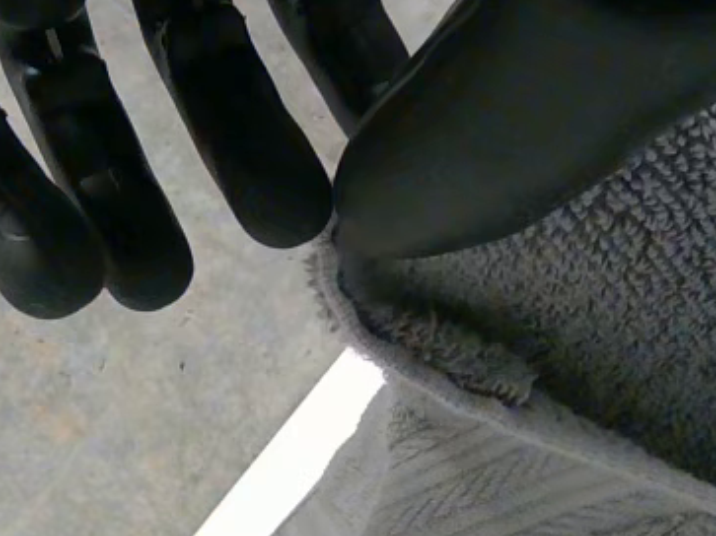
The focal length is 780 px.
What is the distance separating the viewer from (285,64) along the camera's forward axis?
68.4 cm

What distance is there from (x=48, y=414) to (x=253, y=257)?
21.6 centimetres

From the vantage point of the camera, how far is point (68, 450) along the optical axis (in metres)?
0.609

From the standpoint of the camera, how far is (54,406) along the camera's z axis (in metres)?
0.609

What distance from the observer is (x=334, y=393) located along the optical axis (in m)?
0.605

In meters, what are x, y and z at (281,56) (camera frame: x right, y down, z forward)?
(-0.068, -0.184, 0.684)

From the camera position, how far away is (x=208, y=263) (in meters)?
0.652

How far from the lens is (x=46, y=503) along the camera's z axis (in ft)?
1.971

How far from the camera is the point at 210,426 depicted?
2.105 feet

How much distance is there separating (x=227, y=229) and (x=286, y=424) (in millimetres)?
174

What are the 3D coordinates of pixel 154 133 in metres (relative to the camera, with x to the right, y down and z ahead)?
(-0.173, -0.115, 0.649)

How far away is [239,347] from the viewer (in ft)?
2.145

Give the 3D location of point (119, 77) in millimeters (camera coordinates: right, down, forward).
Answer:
(-202, -161, 645)

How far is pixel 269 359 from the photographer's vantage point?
2.165 ft
